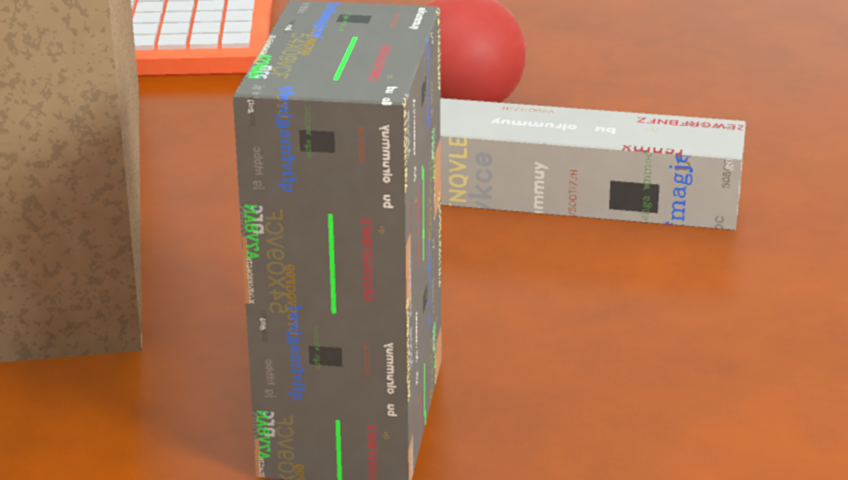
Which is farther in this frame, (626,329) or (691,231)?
(691,231)

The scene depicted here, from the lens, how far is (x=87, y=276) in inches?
30.76

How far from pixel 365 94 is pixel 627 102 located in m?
0.426

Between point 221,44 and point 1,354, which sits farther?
point 221,44

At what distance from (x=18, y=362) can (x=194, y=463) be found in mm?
116

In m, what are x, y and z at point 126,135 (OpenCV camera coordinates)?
(-0.133, -0.047, 0.808)

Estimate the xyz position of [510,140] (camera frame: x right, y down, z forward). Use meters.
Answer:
(0.043, -0.050, 0.901)

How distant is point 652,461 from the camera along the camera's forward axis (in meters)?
0.725

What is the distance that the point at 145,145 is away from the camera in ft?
3.258

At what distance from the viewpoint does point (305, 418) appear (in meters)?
0.699

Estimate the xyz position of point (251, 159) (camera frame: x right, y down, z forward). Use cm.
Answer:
(-6.2, -2.9, 65.0)

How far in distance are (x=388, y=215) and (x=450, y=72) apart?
1.142ft

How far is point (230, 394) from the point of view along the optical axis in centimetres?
77.0

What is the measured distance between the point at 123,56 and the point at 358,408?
24.3cm

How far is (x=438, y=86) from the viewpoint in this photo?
72.5 cm

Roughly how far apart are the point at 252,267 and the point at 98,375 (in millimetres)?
146

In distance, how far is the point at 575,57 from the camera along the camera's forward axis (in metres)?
1.100

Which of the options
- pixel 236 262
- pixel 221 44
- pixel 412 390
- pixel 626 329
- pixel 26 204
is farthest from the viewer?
pixel 221 44

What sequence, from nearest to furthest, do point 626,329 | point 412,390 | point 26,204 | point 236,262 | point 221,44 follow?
point 412,390 < point 26,204 < point 626,329 < point 236,262 < point 221,44

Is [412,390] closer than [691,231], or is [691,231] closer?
[412,390]

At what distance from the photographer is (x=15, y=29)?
28.56 inches

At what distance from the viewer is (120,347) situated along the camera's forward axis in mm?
800

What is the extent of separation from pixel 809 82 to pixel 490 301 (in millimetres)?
322
